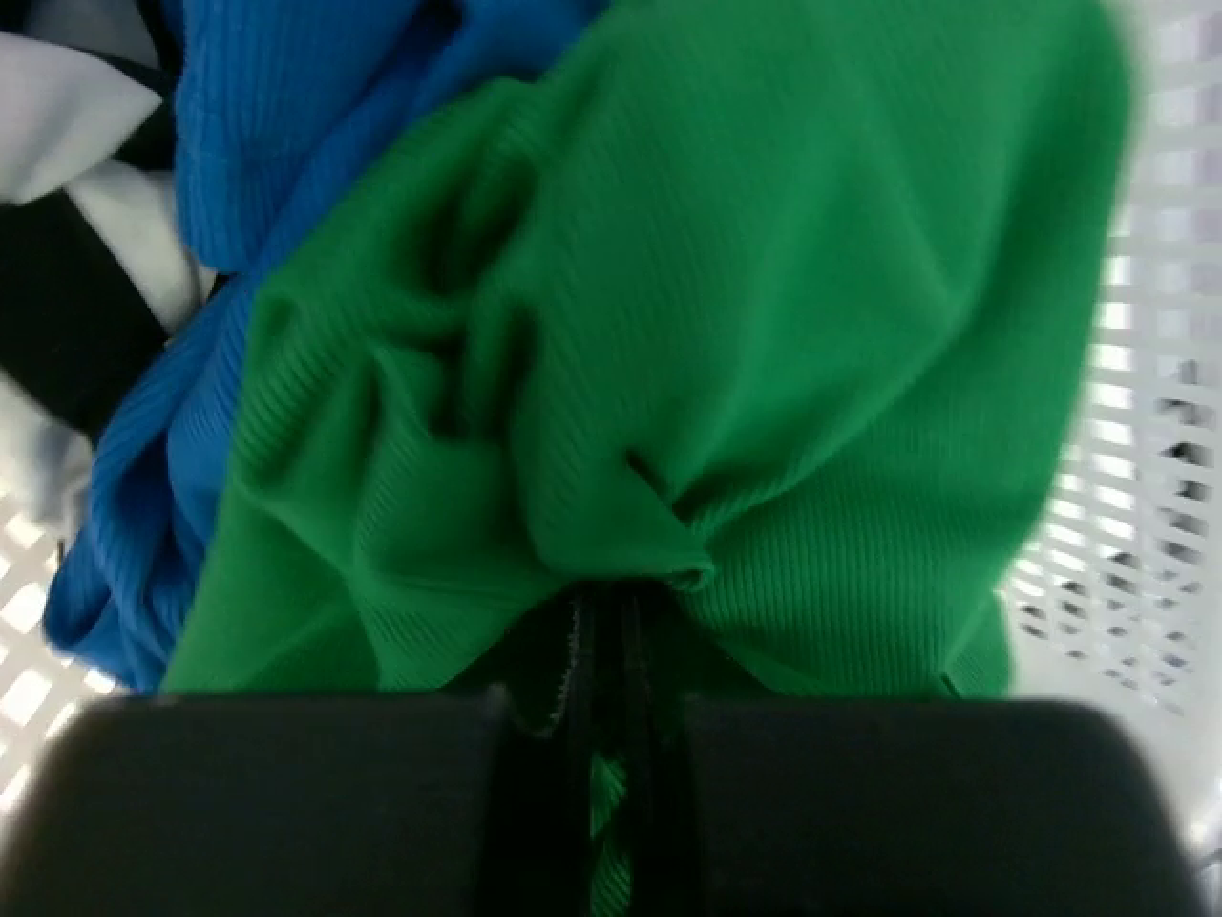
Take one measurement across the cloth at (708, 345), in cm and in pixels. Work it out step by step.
Real size ≈ 14.2 cm
Edge pixels: (249, 342), (1086, 349)
Size in the image = √((1086 - 249)² + (349 - 342)²) = 837 px
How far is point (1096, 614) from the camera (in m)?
0.227
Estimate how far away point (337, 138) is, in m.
0.117
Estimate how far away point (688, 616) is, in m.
0.110
